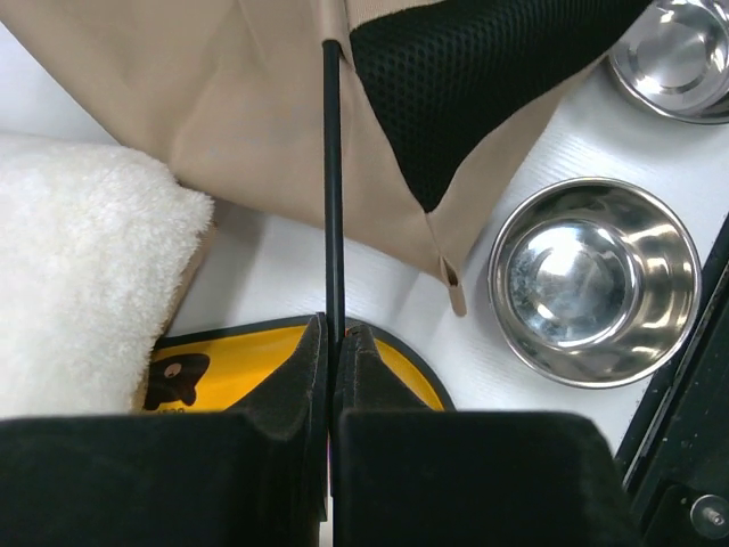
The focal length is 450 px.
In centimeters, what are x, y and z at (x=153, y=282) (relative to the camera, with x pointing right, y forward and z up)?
(-11.7, 24.2, -0.2)

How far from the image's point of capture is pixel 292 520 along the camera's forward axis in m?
0.060

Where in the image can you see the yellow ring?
(228, 354)

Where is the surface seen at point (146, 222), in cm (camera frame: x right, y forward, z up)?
(-12.0, 24.1, 3.0)

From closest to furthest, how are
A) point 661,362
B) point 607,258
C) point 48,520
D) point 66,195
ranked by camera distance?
point 48,520 → point 66,195 → point 661,362 → point 607,258

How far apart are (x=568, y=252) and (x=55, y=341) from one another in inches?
13.10

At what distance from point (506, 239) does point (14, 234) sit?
286mm

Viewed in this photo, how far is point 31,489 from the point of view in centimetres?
3.1

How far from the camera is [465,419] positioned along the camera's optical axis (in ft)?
0.112

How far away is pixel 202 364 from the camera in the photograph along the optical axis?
0.309m

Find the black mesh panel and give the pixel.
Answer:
(478, 81)

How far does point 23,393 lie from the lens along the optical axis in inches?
8.76

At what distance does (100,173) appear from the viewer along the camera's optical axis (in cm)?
24.0

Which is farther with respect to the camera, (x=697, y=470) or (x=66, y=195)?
(x=697, y=470)

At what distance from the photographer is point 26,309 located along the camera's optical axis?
0.221 metres

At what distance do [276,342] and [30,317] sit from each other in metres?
0.144

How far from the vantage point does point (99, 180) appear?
0.780 ft

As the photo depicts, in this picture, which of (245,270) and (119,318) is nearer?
(119,318)

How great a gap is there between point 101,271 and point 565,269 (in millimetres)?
305
